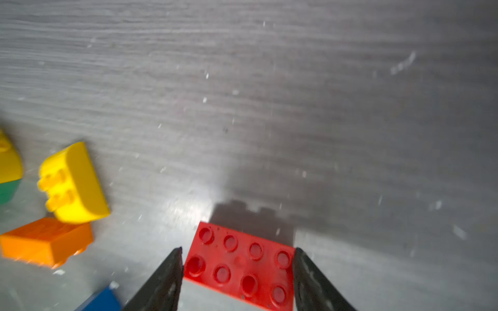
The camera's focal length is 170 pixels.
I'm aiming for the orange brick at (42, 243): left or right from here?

left

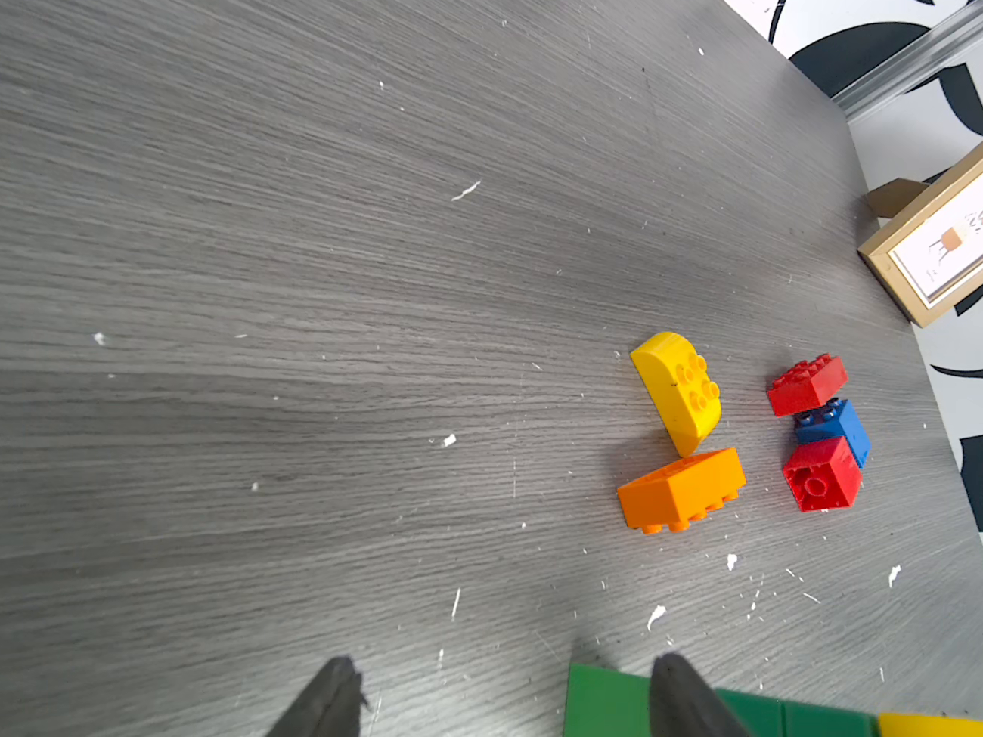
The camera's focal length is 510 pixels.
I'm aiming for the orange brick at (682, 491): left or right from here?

right

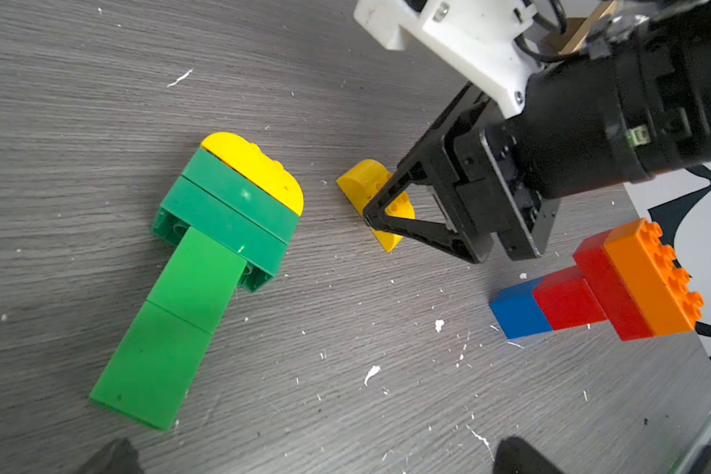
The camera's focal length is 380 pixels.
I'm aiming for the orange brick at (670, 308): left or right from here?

right

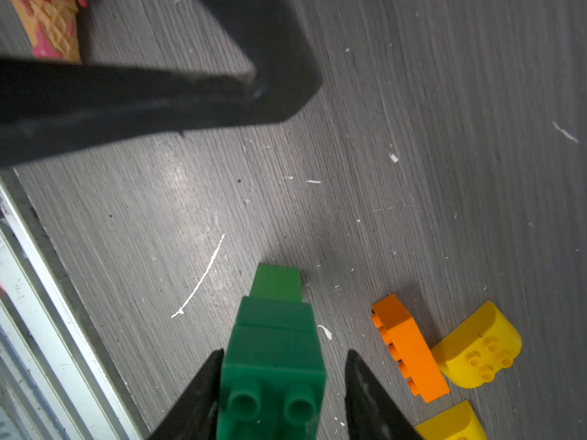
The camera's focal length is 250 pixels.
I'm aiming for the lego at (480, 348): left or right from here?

right

